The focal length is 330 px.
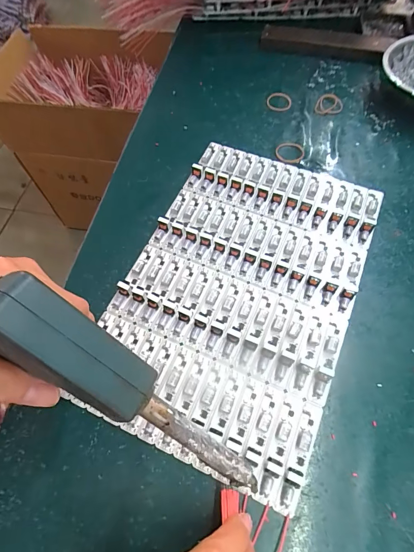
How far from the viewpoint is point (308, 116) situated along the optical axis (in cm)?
38.9

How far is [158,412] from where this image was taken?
0.163 metres

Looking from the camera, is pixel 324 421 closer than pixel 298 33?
Yes

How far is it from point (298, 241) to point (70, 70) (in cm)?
101.5

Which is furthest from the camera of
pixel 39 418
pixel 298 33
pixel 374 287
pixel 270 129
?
pixel 298 33

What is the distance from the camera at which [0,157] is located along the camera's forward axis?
4.470ft

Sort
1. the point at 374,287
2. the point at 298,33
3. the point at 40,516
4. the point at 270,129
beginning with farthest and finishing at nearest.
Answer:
the point at 298,33 > the point at 270,129 > the point at 374,287 > the point at 40,516

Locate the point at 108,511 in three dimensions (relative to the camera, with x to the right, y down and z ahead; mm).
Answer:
(-67, 160, 221)

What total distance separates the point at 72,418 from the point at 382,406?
23.4 centimetres

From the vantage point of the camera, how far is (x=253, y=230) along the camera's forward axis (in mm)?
317

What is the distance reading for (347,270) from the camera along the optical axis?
0.290 metres

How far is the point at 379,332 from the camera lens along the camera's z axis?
270 mm

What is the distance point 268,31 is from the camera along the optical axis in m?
0.437

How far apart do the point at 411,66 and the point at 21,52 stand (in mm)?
1047

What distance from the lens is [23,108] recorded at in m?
0.758

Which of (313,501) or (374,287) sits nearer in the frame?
(313,501)

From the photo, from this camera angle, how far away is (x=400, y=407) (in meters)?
0.244

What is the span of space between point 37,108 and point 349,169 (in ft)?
2.358

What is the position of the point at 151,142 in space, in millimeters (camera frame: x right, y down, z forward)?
(-64, -156, 381)

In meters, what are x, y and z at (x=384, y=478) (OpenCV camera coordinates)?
(0.122, 0.139, 0.224)

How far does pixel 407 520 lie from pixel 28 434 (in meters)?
0.269

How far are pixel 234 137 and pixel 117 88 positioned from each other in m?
0.744

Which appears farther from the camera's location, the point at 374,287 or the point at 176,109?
the point at 176,109
